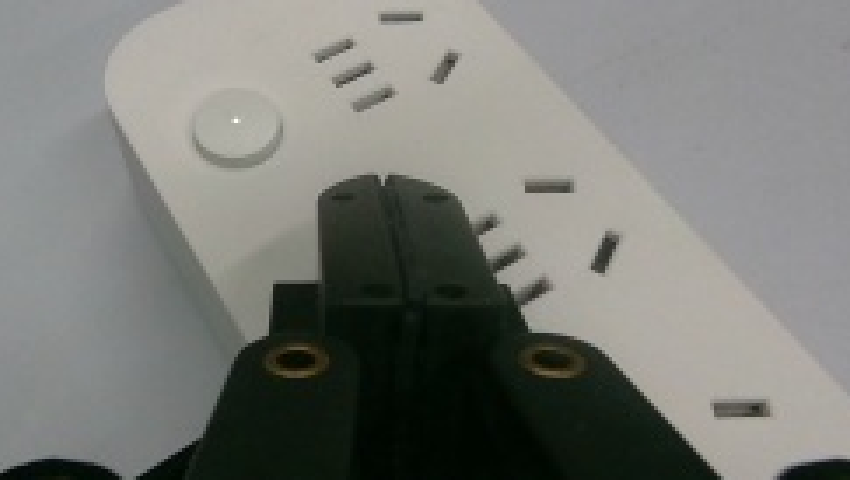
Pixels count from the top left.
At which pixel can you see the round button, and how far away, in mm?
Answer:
(236,127), 124 millimeters
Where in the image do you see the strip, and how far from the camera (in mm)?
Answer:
(638,282), 113 millimeters
